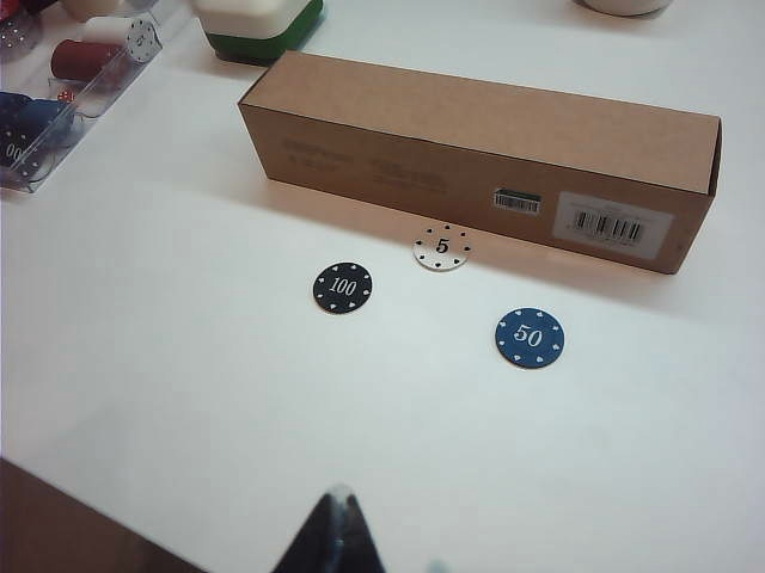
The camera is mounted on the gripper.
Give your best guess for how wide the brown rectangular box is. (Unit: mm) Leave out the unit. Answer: 90
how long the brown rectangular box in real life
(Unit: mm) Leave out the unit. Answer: 287
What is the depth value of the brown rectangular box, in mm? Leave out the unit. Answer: 320
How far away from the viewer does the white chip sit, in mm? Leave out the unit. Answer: 358
